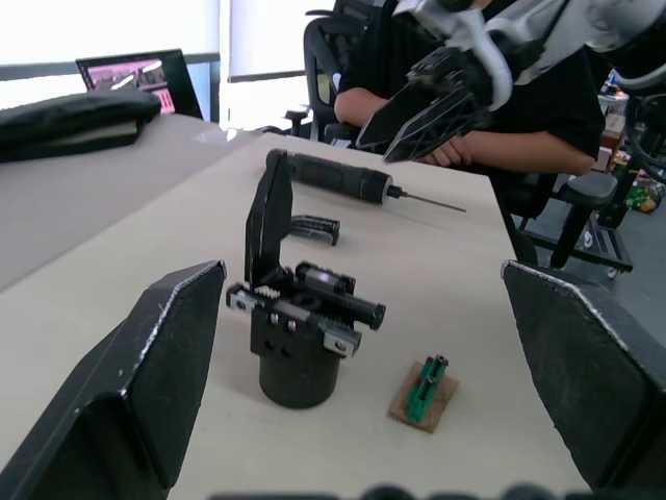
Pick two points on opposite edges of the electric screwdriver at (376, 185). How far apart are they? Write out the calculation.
True size ≈ 4.1 cm
Edges: (372, 202), (380, 170)
Size in pixels = sqrt((380 - 372)^2 + (202 - 170)^2) = 33 px
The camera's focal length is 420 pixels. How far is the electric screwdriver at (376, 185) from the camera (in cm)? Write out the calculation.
Distance = focal length * true size / size in pixels = 420 * 4.1 / 33 = 52.2 cm
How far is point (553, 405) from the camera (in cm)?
8.1
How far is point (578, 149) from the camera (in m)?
0.828
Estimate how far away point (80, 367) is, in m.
0.063
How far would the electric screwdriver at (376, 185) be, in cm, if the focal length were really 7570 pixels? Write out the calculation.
Distance = focal length * true size / size in pixels = 7570 * 4.1 / 33 = 940.5 cm
